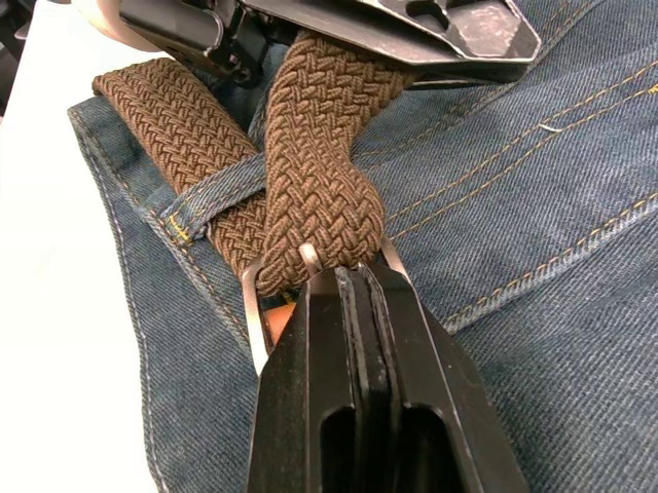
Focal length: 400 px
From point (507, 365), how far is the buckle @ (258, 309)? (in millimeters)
58mm
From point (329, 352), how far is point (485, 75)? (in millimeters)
80mm
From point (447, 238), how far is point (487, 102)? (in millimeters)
54mm
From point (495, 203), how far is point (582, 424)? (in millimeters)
58mm
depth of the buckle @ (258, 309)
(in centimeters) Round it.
9cm
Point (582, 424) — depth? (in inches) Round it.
3in
